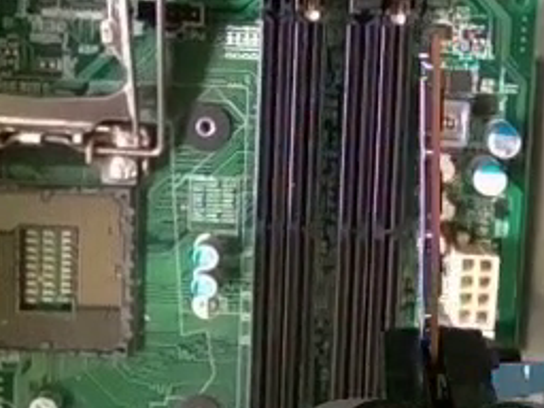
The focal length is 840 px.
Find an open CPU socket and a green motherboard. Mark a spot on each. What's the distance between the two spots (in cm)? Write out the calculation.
Open CPU socket: at (47, 264), depth ≈ 20.6 cm
Green motherboard: at (217, 117), depth ≈ 20.5 cm
Gap in the image plane ≈ 5.6 cm
Depth gap = 20.6 - 20.5 = 0.1 cm
Total distance = sqrt(gap in the image plane^2 + depth gap^2) = sqrt(5.6^2 + 0.1^2) = 5.6 cm
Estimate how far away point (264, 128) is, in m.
0.20
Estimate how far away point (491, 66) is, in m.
0.21
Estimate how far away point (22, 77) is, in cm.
20.2
